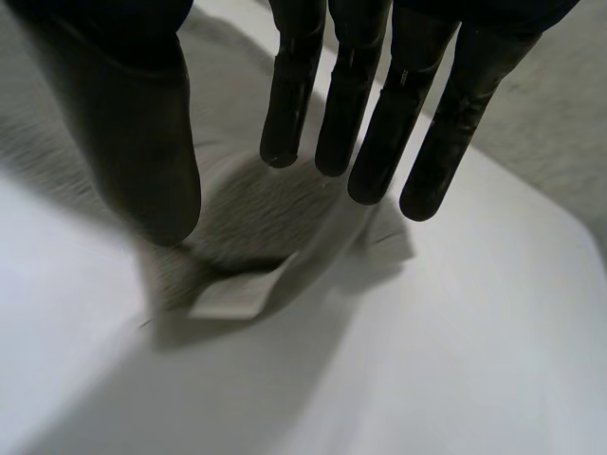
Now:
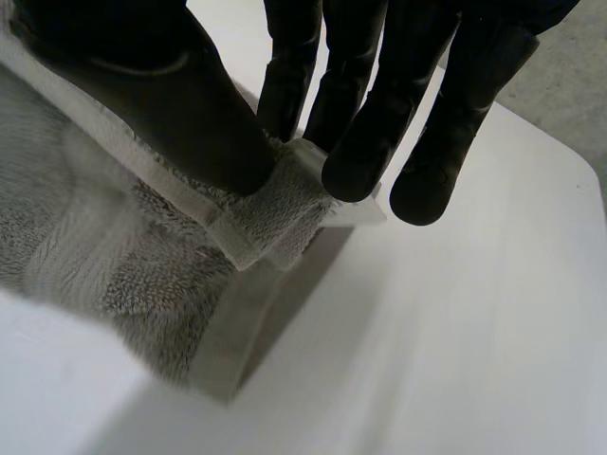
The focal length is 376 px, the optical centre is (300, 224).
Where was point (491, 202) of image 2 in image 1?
[518, 258]
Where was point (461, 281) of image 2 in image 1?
[510, 330]
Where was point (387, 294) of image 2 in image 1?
[454, 340]
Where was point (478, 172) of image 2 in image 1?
[502, 231]
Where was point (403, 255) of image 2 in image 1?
[460, 304]
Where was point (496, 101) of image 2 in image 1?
[501, 166]
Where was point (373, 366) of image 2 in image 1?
[456, 407]
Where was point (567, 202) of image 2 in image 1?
[576, 260]
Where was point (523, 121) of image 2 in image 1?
[526, 185]
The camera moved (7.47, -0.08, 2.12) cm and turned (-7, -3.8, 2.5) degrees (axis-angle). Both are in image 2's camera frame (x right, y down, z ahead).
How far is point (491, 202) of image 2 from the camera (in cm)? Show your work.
In image 1: (518, 258)
Lens distortion: small
Corrected for the turn = (518, 258) rotated by (7, 3.8, -2.5) degrees = (553, 202)
Disparity in x = 553 - 491 = 62 px
Pixels from centre = 553 - 300 = 253 px
Depth = (focal length · move right - pixels from centre · move ahead) / disparity = (376 · 7.47 - 253 · 2.12) / 62 = (2808.72 - 536.36) / 62 = 2272.36 / 62 = 36.7 cm
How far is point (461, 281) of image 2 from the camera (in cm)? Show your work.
In image 1: (510, 330)
Lens distortion: small
Corrected for the turn = (510, 330) rotated by (7, 3.8, -2.5) degrees = (542, 275)
Disparity in x = 542 - 461 = 81 px
Pixels from centre = 542 - 300 = 242 px
Depth = (focal length · move right - pixels from centre · move ahead) / disparity = (376 · 7.47 - 242 · 2.12) / 81 = (2808.72 - 513.04) / 81 = 2295.68 / 81 = 28.3 cm
